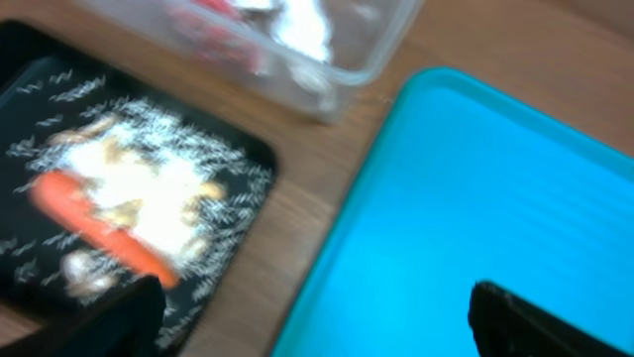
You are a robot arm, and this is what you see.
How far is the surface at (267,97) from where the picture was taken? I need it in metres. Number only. 0.317
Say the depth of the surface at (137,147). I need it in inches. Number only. 11.2
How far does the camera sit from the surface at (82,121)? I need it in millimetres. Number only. 285
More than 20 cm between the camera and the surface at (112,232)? yes
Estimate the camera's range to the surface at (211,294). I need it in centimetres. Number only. 25.8
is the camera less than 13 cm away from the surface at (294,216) no
